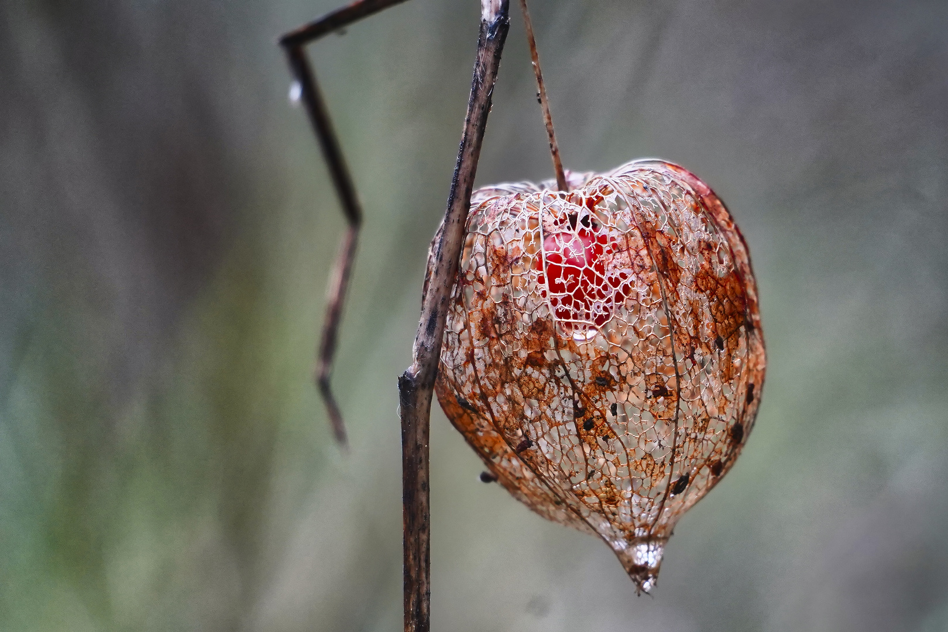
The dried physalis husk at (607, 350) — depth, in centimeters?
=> 10.7 centimeters
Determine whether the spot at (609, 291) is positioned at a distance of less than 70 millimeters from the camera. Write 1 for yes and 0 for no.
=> 0
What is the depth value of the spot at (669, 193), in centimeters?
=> 11.5 centimeters
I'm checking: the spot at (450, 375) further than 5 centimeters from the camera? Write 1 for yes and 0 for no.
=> 1
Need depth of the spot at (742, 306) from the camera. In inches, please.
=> 4.5 inches
